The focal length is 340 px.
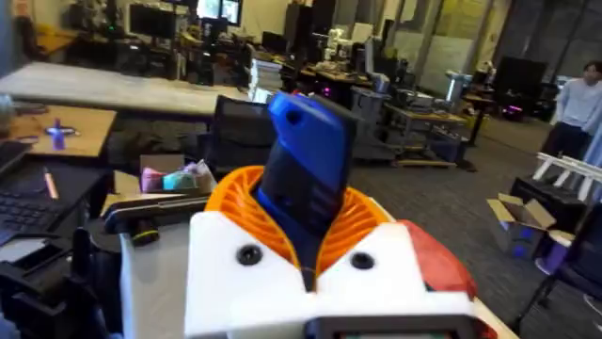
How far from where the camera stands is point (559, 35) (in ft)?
18.386

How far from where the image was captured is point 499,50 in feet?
19.023

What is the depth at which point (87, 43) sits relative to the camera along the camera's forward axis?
404.2cm

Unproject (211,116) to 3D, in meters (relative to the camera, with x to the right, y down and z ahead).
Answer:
(-0.582, -0.301, 2.133)

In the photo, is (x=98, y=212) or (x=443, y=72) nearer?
(x=98, y=212)

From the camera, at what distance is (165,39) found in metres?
4.048

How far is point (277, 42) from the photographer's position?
199.11 inches

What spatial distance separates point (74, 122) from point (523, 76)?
21.915 feet

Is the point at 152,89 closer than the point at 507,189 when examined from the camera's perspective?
Yes

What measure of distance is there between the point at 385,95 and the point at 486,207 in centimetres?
172.9

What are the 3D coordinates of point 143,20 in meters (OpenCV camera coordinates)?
(-1.860, -1.665, 3.953)

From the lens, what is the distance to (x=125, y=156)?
290.6cm

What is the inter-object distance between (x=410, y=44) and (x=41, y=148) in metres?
5.251

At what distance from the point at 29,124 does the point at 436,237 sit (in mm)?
2878

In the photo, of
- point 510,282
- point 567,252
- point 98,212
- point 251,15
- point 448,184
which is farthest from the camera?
point 251,15

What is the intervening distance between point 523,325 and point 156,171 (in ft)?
7.768

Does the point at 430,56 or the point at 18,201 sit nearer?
the point at 18,201

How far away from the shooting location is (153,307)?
10.77 inches

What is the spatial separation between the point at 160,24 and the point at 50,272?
4.295m

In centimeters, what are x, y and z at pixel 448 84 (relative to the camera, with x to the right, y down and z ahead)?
(200.1, -112.6, 480.8)

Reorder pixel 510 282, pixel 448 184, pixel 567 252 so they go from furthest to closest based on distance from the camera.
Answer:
pixel 448 184
pixel 510 282
pixel 567 252

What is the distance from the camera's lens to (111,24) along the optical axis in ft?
13.675

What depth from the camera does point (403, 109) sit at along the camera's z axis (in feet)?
14.462
